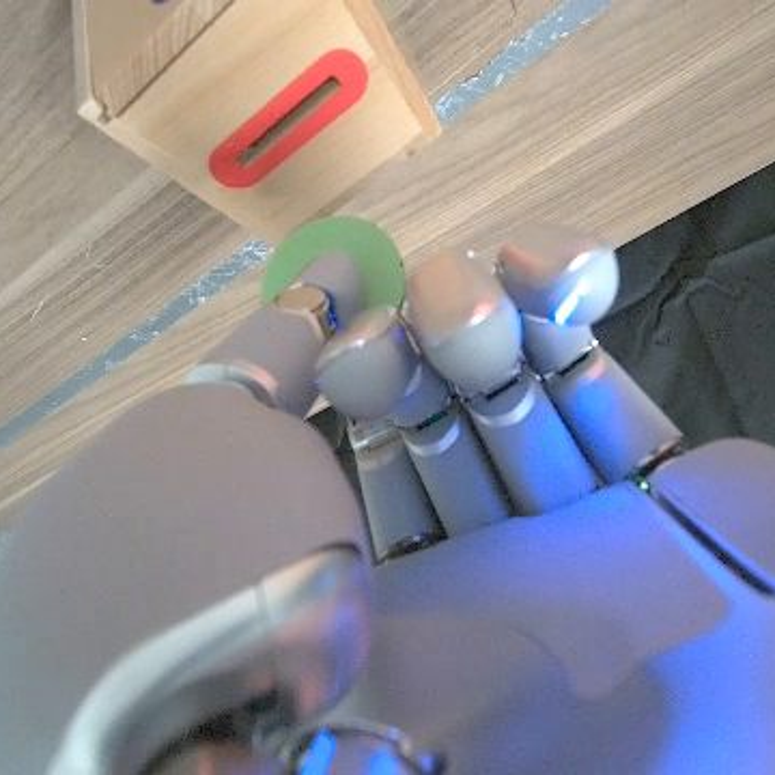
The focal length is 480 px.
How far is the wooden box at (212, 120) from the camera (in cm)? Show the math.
Real span ≈ 11.4 cm
Edges: (89, 120), (435, 120)
Span in pixels = 435 − 89 = 346 px
Depth = focal length × real span ÷ span in pixels = 480 × 11.4 ÷ 346 = 15.8 cm
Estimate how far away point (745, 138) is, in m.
0.406
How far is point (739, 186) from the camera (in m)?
0.471
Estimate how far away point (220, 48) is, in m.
0.138
